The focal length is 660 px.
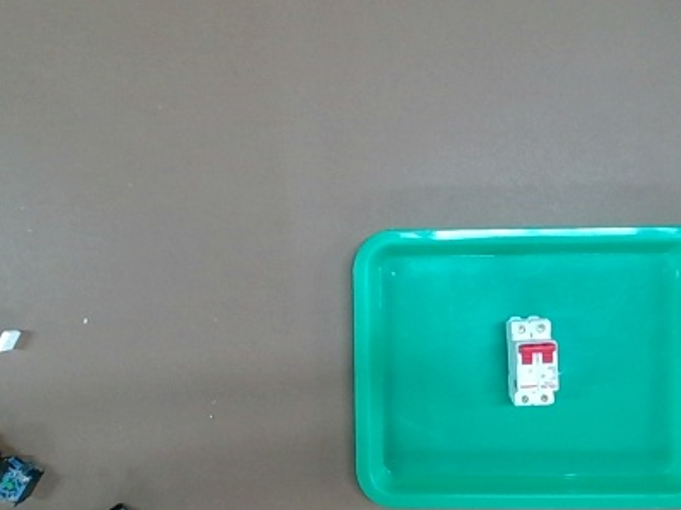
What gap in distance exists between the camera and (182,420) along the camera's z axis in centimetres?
66.3

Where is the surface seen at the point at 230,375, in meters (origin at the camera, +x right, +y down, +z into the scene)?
(-0.109, 0.120, 0.658)

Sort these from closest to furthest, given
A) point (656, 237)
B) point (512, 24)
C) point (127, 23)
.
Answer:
point (656, 237)
point (512, 24)
point (127, 23)

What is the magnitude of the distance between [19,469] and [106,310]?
179 mm

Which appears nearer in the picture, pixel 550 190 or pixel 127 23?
pixel 550 190

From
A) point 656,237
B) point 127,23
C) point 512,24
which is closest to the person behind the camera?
point 656,237

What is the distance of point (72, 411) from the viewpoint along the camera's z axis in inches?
26.64

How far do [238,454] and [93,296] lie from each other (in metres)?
0.21

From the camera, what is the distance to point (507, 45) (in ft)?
2.07

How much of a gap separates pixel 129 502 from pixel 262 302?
0.25m

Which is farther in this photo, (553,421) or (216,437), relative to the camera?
(216,437)

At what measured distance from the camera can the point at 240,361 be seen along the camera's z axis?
2.154 feet

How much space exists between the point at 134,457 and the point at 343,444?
0.700 ft

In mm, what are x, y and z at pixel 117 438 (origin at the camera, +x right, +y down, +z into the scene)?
(-225, 187, 671)

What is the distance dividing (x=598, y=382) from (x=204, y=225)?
412 mm

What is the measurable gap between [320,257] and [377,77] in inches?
7.06

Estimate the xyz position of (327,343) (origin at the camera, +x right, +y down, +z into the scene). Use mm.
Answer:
(-12, 87, 647)

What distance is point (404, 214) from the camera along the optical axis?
640mm

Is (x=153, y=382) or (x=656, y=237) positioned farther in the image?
(x=153, y=382)

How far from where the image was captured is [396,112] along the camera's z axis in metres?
0.64

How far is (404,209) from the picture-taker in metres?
0.64

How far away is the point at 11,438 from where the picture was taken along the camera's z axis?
2.245 ft

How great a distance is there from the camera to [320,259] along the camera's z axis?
649 millimetres
